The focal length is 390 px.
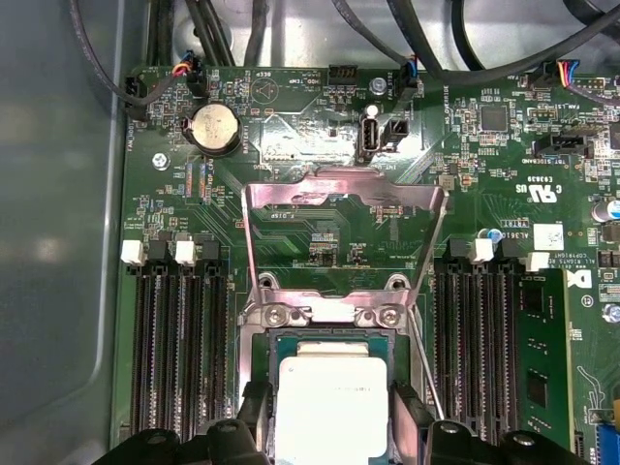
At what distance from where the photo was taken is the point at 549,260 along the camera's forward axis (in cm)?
16.5

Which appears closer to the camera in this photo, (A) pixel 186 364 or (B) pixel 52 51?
(B) pixel 52 51

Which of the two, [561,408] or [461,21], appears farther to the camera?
[461,21]

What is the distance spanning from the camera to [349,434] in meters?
0.15

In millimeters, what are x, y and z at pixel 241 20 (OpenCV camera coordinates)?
(-33, -108, 191)

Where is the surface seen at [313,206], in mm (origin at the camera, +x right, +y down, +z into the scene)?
(2, -13, 166)

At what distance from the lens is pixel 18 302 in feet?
0.36

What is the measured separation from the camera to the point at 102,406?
15.2 centimetres

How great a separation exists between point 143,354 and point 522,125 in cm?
19.0

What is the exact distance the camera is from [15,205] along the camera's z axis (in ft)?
0.35

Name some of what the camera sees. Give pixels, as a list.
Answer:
- cpu cover [340, 181]

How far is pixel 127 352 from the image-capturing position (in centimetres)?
15.7

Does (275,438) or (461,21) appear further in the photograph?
(461,21)

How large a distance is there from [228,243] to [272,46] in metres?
0.10

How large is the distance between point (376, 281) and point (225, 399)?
7.9 centimetres

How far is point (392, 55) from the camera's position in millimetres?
139

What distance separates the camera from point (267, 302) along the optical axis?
0.518ft

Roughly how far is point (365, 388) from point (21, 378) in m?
0.11
